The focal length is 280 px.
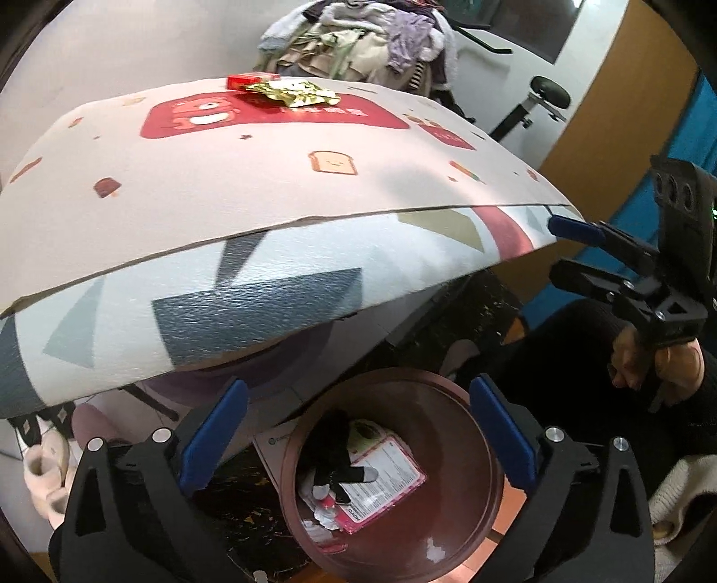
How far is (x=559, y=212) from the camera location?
381mm

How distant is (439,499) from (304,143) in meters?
0.504

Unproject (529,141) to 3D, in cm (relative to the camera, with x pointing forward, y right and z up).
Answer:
(107.1, 91.5, 82.5)

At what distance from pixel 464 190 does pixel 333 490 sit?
1.400 feet

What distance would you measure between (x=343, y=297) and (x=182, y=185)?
0.479 ft

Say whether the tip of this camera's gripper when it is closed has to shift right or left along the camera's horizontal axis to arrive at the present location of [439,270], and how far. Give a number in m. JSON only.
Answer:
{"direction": "right", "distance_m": 0.061}

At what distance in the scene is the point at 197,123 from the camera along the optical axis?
22.5cm

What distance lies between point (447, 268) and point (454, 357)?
0.554 meters

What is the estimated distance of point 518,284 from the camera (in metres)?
0.981

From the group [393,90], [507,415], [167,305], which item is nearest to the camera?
[507,415]

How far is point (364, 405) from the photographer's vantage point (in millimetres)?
387

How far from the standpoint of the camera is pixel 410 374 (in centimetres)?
30.7

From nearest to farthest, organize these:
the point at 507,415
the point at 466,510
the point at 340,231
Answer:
1. the point at 507,415
2. the point at 340,231
3. the point at 466,510

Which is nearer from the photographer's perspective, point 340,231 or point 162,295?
point 162,295

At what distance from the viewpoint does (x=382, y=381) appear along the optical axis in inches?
11.85

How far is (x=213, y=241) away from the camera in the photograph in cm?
14.4

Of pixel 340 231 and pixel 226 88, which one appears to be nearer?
pixel 340 231

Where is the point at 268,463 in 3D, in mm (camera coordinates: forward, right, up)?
(420, -160, -302)

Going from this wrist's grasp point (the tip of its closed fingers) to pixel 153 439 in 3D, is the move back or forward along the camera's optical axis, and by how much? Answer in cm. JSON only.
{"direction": "back", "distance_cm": 7.1}

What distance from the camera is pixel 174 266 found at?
0.127 meters

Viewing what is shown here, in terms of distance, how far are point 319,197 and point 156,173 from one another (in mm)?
140

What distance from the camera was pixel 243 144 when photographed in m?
0.212

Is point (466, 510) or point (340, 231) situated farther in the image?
point (466, 510)

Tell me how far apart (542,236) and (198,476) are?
402mm

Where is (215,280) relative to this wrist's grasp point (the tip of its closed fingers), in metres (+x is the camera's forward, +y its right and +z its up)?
(0.001, -0.074, 0.044)

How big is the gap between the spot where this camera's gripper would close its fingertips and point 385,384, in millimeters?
202

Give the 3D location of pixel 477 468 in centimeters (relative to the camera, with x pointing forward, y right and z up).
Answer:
(30.0, 16.5, -23.3)
